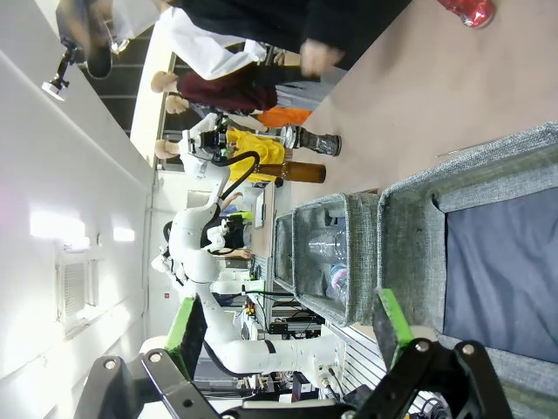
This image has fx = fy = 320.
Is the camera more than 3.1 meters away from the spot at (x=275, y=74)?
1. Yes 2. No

2

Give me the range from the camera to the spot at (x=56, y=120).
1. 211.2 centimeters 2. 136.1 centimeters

1

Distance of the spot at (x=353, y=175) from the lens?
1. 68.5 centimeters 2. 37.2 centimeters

1

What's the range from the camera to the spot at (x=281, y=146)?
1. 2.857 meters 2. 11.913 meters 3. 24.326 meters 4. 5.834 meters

1

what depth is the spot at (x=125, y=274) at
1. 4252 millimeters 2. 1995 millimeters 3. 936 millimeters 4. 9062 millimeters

1

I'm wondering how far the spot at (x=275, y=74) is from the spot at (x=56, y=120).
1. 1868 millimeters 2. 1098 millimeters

1

